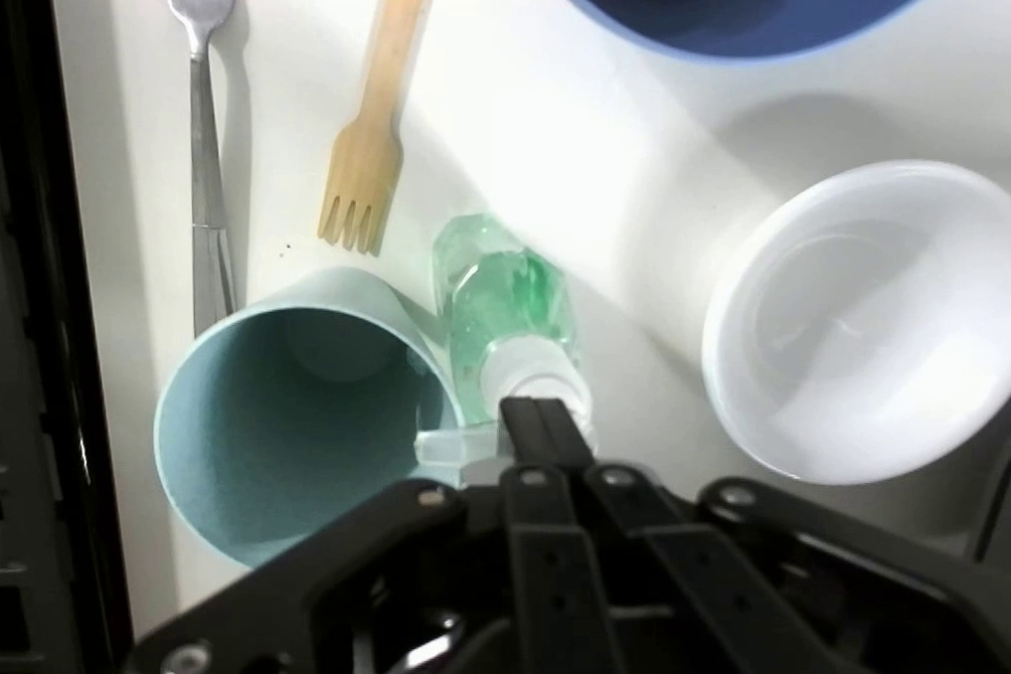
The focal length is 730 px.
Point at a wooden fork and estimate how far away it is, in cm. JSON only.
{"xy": [366, 158], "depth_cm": 30.6}
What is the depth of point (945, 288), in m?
0.31
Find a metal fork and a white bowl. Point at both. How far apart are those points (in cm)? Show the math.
Metal fork: pixel (206, 158), depth ≈ 30.0 cm
White bowl: pixel (866, 327), depth ≈ 32.9 cm
Offset across the image ≈ 29.8 cm
Depth offset = 32.9 - 30.0 = 2.9 cm
Total distance = √(offset across the image² + depth offset²) = √(29.8² + 2.9²) = 29.9 cm
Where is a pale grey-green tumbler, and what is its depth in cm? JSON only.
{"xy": [295, 426], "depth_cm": 29.3}
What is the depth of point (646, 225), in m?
0.32
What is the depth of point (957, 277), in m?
0.31
